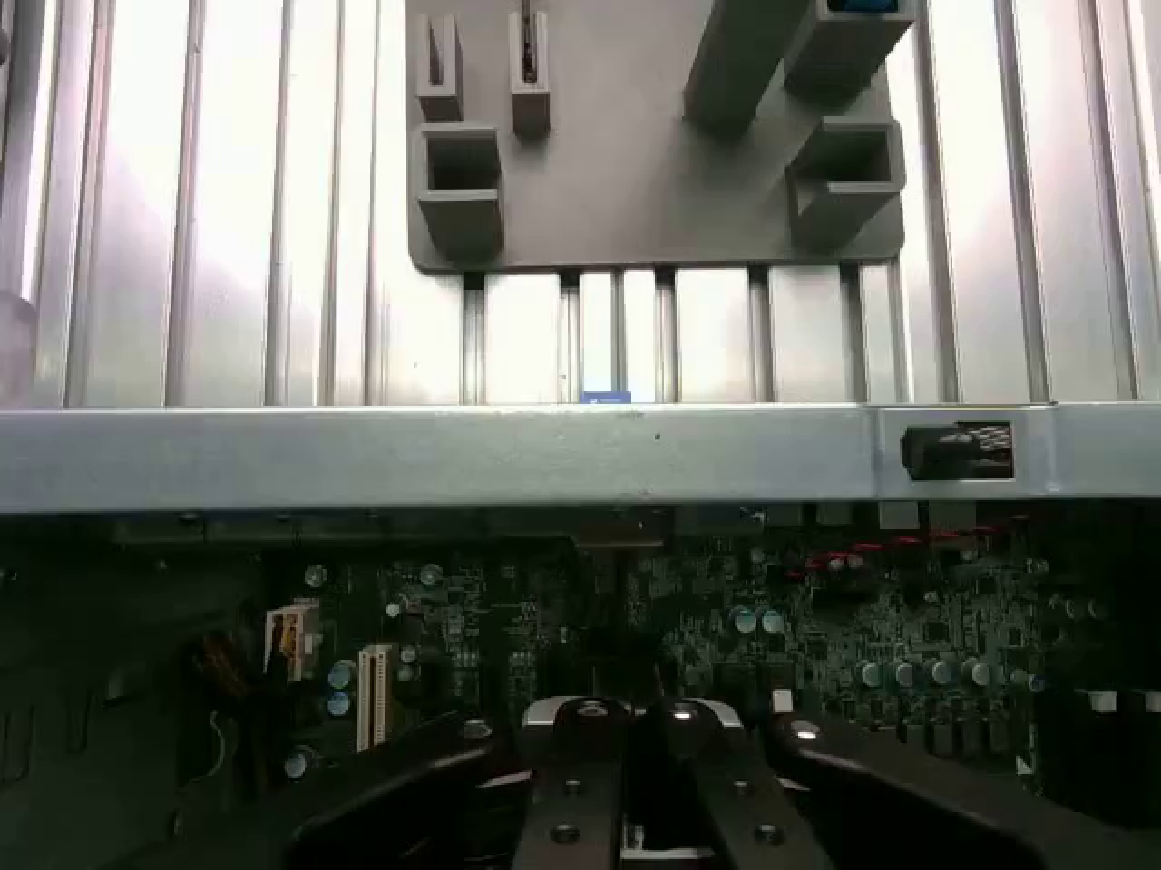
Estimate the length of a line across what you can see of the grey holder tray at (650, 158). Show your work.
Real span ≈ 17.7 cm
Edges: (410, 135), (897, 135)
Apparent span = 897 - 410 = 487 px
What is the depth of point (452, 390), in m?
0.286
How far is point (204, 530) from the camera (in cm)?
15.2
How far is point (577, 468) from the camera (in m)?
0.116
